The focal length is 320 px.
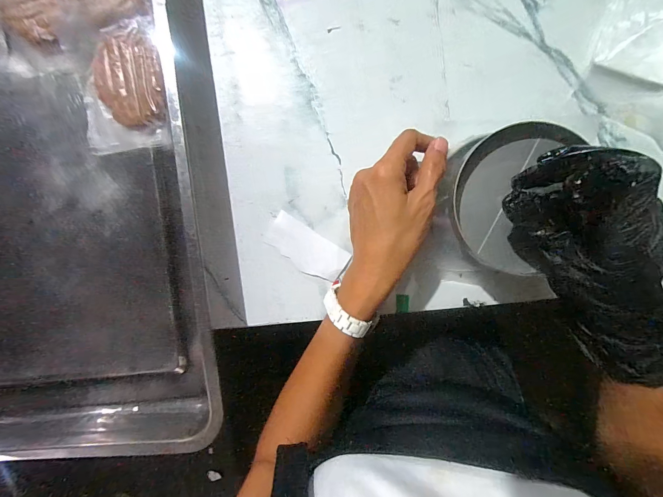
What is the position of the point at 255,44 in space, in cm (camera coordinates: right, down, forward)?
(-7.2, -19.3, 30.4)

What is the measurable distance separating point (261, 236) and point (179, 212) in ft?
0.282

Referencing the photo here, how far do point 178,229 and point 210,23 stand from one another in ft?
0.656

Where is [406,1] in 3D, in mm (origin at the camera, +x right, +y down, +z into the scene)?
(67, -221, 287)

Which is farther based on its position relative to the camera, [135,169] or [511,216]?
[135,169]

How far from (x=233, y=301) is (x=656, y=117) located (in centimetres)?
40.8

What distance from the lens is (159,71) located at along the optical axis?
0.985 feet

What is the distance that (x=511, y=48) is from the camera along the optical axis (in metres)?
0.282

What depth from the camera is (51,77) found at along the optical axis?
12.60 inches

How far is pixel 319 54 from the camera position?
0.298 metres

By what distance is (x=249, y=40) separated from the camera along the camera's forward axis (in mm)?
304

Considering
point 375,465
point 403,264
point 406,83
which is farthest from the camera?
point 406,83

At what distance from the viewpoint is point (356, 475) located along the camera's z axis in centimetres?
20.6

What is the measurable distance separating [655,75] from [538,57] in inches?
3.60

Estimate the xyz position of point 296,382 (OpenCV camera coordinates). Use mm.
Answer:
(-31, 120, 289)

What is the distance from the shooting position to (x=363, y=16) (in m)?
0.292

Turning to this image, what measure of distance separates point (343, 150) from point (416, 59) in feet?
0.338

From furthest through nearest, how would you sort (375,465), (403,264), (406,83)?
(406,83), (403,264), (375,465)

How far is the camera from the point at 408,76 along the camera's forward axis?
11.57 inches

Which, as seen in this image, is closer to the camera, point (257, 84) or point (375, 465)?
point (375, 465)

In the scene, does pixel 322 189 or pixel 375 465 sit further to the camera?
pixel 322 189

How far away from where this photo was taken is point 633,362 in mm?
212

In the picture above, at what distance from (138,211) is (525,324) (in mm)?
405
